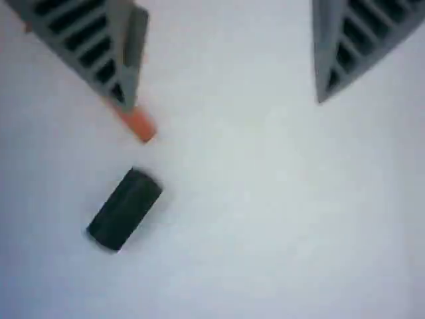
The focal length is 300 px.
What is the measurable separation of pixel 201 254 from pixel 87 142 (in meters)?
0.172

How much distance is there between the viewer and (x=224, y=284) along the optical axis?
11.16 inches

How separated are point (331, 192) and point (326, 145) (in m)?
0.047

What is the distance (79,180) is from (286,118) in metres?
0.230

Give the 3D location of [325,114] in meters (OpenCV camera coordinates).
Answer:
(0.116, -0.046, 0.307)

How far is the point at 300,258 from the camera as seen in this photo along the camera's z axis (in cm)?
27.7

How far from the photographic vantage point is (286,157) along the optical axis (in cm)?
30.4

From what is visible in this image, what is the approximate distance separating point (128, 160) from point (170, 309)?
0.510ft

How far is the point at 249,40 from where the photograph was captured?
34.4 centimetres

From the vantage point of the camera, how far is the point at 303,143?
304mm

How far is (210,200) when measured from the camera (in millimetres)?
307

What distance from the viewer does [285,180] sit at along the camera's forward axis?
0.298 m

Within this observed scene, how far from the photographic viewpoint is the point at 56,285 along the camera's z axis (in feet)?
1.014

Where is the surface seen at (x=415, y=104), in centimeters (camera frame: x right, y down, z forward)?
(19.9, -5.3, 29.3)

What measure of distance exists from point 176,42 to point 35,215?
252 millimetres

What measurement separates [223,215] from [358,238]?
12.5cm

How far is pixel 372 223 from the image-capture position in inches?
10.72

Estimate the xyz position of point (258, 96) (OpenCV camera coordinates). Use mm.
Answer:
(50, -68, 325)
